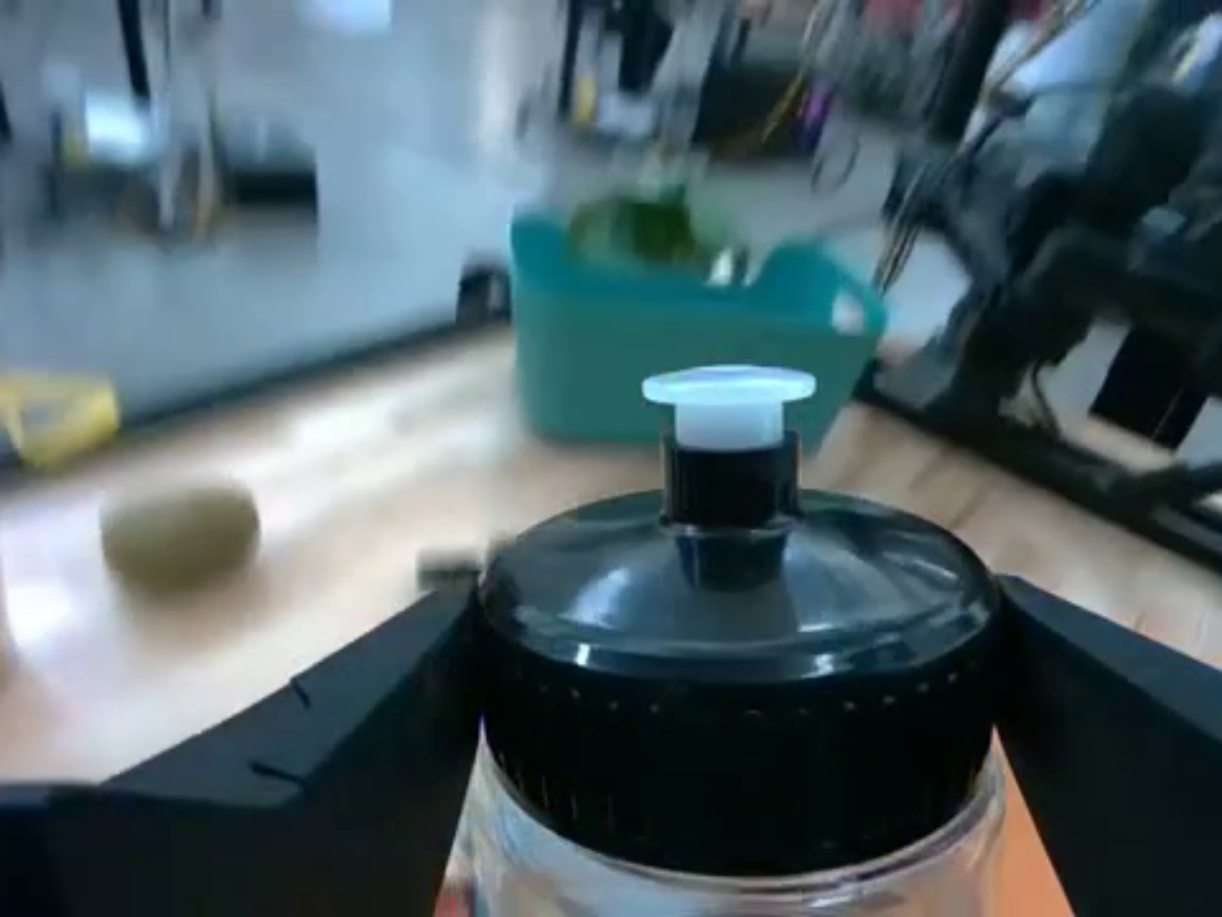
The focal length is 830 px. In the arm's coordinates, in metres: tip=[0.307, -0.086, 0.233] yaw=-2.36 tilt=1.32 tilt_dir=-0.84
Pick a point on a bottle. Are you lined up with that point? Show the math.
Bottle: at (737, 813)
Going straight down, the gripper lands at: (742, 609)
Gap right in the picture ≈ -0.005 m
Gap up in the picture ≈ -0.033 m
Picture right, in the arm's axes = (cos(yaw), sin(yaw)) = (cos(-2.36), sin(-2.36)) = (-0.710, -0.704)
Picture up, in the arm's axes = (-sin(yaw), cos(yaw)) = (0.704, -0.710)
Move = gap right * picture right + gap up * picture up = -0.005 * (-0.710, -0.704) + (-0.033) * (0.704, -0.710) = (-0.020, 0.027) m
Target = tip + move = (0.307, -0.086) + (-0.020, 0.027) = (0.287, -0.059) m
Distance to move = sqrt((-0.020)^2 + 0.027^2) = 0.034 m
Lined up (within 0.02 m)? 0.034 >= 0.02, so no
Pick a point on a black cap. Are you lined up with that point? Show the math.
Black cap: at (734, 612)
Going straight down, the gripper lands at: (742, 609)
Gap right in the picture ≈ -0.007 m
Gap up in the picture ≈ -0.018 m
Picture right, in the arm's axes = (cos(yaw), sin(yaw)) = (cos(-2.36), sin(-2.36)) = (-0.710, -0.704)
Picture up, in the arm's axes = (-sin(yaw), cos(yaw)) = (0.704, -0.710)
Move = gap right * picture right + gap up * picture up = -0.007 * (-0.710, -0.704) + (-0.018) * (0.704, -0.710) = (-0.008, 0.018) m
Target = tip + move = (0.307, -0.086) + (-0.008, 0.018) = (0.299, -0.068) m
Distance to move = sqrt((-0.008)^2 + 0.018^2) = 0.01970 m
Lined up (within 0.02 m)? 0.01970 < 0.02, so yes
